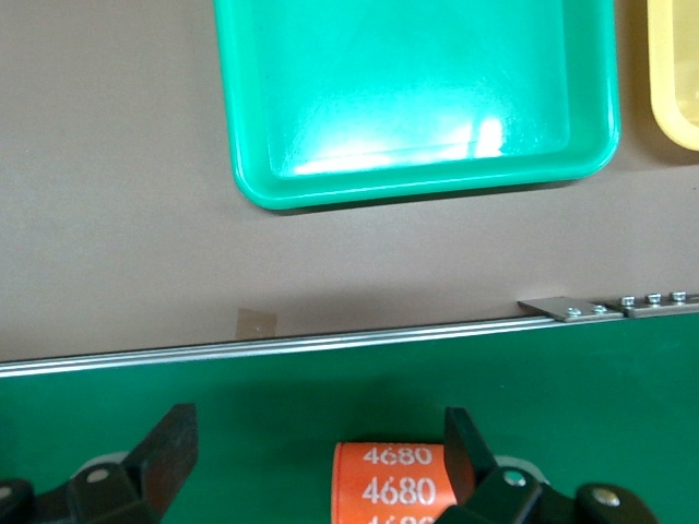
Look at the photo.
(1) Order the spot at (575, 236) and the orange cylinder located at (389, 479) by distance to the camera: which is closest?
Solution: The orange cylinder located at (389, 479)
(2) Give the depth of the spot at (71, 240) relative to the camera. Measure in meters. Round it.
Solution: 0.31 meters
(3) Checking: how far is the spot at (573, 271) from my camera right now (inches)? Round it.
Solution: 12 inches
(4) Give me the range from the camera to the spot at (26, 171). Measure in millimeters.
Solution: 310 millimeters
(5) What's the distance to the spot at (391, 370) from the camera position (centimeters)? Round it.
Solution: 24 centimeters
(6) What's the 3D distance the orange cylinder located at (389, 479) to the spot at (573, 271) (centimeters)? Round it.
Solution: 20 centimeters
